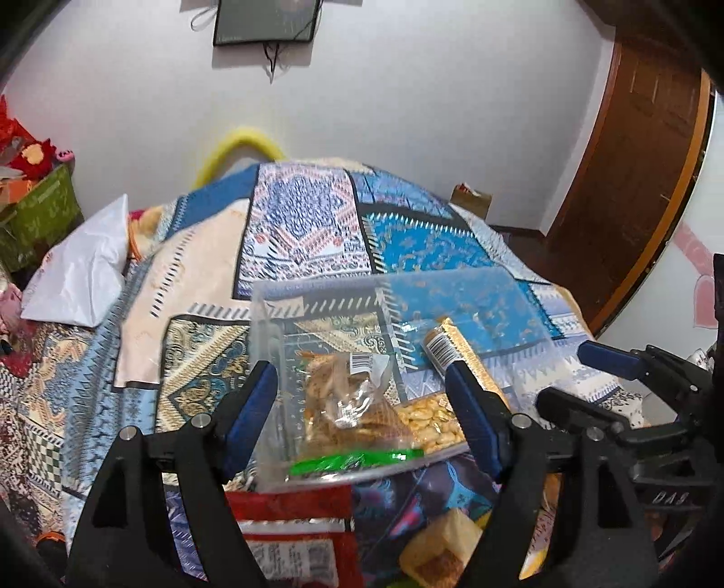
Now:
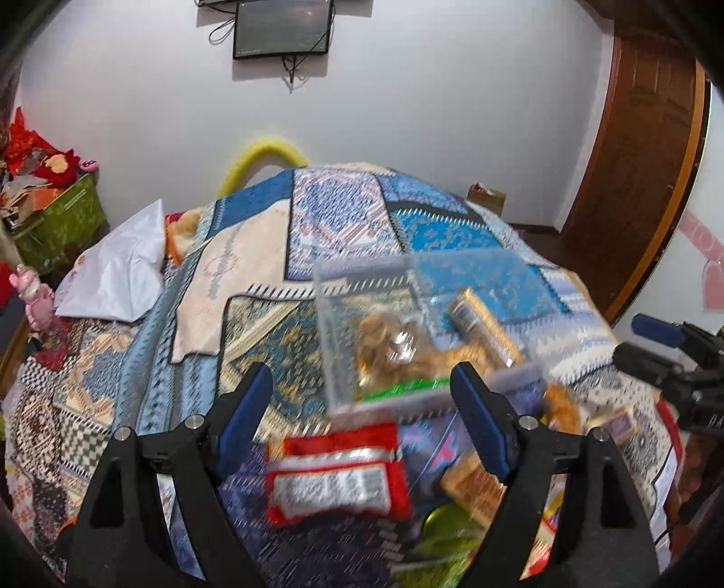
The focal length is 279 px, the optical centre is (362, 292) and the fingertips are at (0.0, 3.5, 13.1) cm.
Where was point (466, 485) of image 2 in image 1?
[427, 569]
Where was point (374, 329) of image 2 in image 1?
[322, 374]
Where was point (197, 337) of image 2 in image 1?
[137, 363]
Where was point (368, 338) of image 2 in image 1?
[312, 387]
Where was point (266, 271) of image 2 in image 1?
[212, 287]
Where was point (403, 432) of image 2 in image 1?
[359, 494]
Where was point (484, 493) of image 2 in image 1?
[449, 575]
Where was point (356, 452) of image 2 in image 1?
[301, 522]
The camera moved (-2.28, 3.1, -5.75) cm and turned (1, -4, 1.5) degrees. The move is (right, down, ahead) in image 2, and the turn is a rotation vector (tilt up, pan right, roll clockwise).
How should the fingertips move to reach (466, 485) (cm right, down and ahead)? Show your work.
Same point in image 1: (427, 569)
Lens distortion: too large to triangulate
Depth by eye ~ 15.2 cm
Right of the camera ~ 7.3 cm
Down from the camera ~ 13.7 cm
From the fingertips = (right, down, depth) - fingertips = (7.3, 13.7, 15.2) - (0.0, 3.5, 13.1) = (7.3, 10.2, 2.1) cm
Would closing now pinch that exact spot? no
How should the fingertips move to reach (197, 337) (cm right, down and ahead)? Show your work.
Same point in image 1: (137, 363)
Lens distortion: too large to triangulate
Depth by eye ~ 28.1 cm
Right of the camera ~ -19.2 cm
Down from the camera ~ 5.3 cm
From the fingertips = (right, down, depth) - fingertips = (-19.2, 5.3, 28.1) - (0.0, 3.5, 13.1) = (-19.2, 1.8, 15.0) cm
Would closing now pinch that exact spot? no
